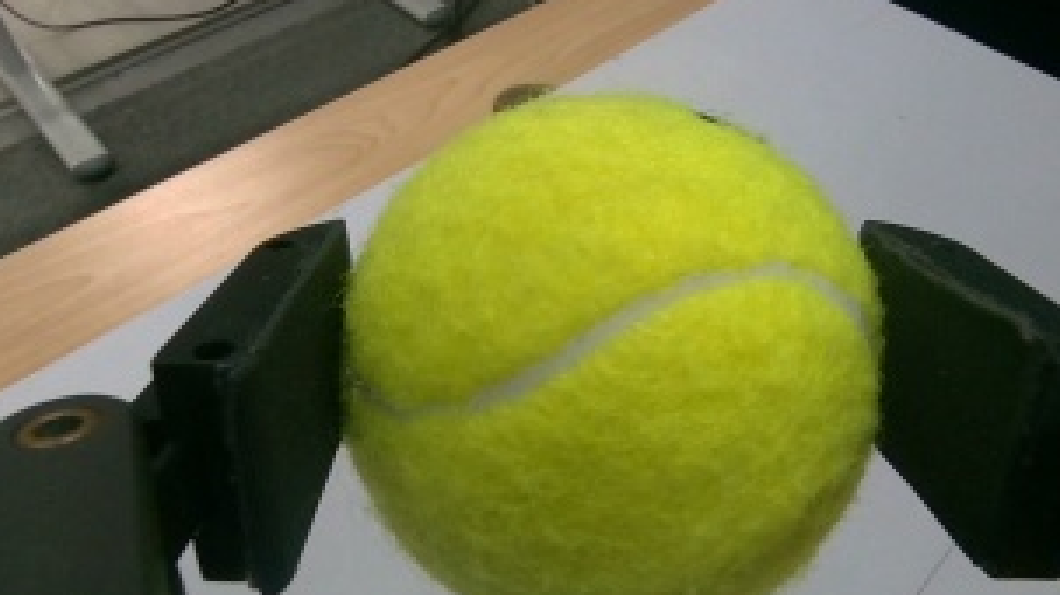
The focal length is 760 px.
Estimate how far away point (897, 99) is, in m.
0.456
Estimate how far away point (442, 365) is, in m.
0.065
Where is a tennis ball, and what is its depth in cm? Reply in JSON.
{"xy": [617, 341], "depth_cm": 6.1}
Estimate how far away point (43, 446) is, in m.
0.067
